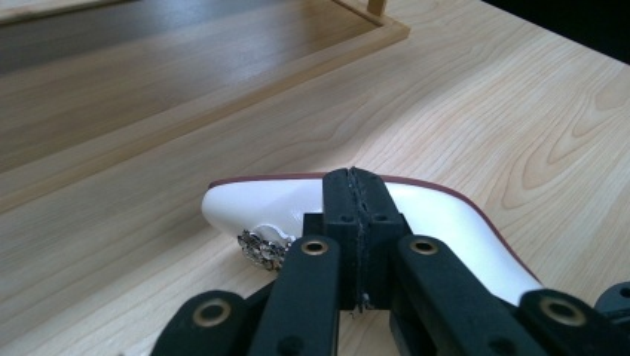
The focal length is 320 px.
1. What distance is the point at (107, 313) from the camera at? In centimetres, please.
15.2
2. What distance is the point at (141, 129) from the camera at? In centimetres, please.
21.7
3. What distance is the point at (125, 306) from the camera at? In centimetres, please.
15.5
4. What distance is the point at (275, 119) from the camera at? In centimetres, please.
24.7
